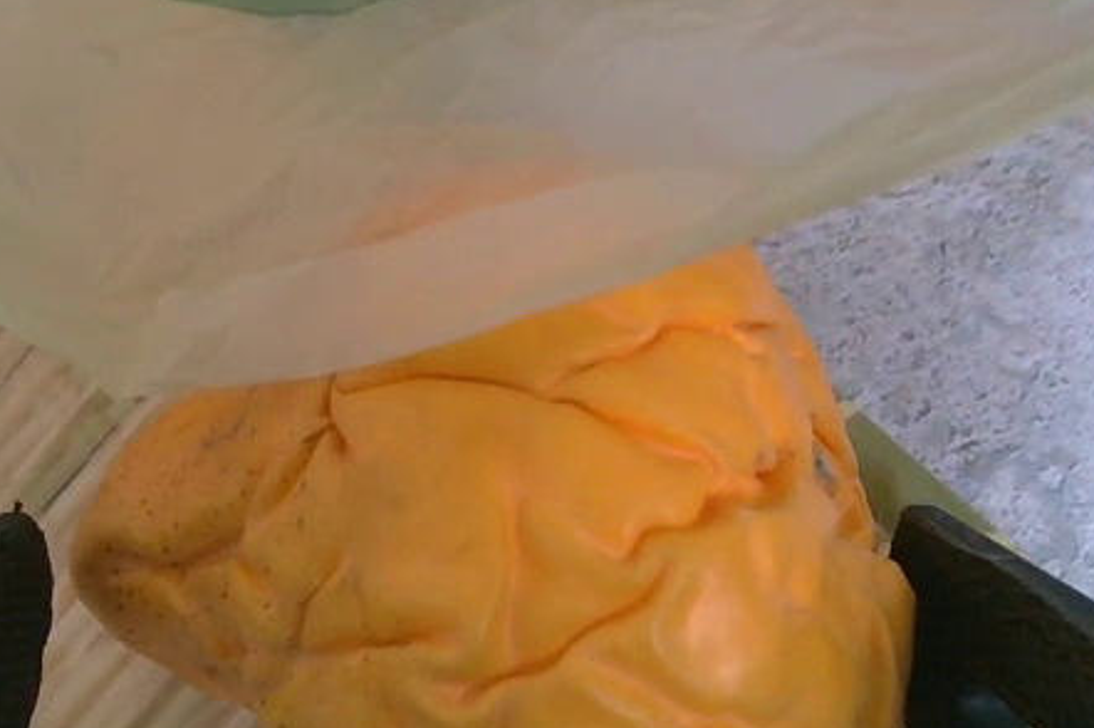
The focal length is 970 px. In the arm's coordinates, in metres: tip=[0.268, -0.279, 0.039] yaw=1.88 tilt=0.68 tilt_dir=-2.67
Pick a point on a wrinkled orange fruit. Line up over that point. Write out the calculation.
Wrinkled orange fruit: pixel (506, 573)
Spot straight below the gripper: (466, 564)
Offset right in the image: about 0.007 m
Offset up in the image: about 0.005 m
Image right, in the arm's axes = (cos(yaw), sin(yaw)) = (cos(1.88), sin(1.88)) = (-0.304, 0.953)
Image up, in the arm's axes = (-sin(yaw), cos(yaw)) = (-0.953, -0.304)
Move = offset right * image right + offset up * image up = 0.007 * (-0.304, 0.953) + 0.005 * (-0.953, -0.304) = (-0.007, 0.005) m
New position = tip + move = (0.268, -0.279) + (-0.007, 0.005) = (0.261, -0.274) m
Distance to move = sqrt((-0.007)^2 + 0.005^2) = 0.009 m
Lined up already (within 0.02 m)? 0.009 < 0.02, so yes
